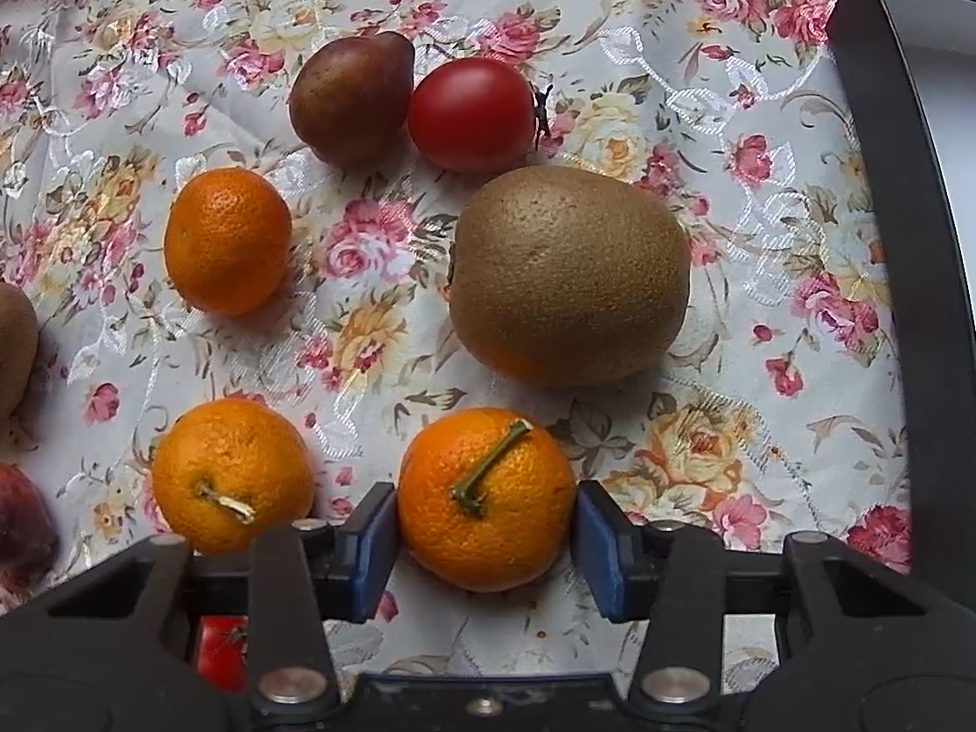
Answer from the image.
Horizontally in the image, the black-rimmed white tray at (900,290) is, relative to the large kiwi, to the right.
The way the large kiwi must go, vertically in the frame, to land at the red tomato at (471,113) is up.
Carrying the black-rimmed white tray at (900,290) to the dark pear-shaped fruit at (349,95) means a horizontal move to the left in the frame.
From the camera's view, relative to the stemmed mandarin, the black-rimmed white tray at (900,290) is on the right.
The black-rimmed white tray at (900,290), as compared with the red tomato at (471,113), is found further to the right in the image.
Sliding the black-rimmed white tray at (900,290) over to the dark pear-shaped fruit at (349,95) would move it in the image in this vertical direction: up.
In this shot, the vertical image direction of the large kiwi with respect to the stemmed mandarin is up.
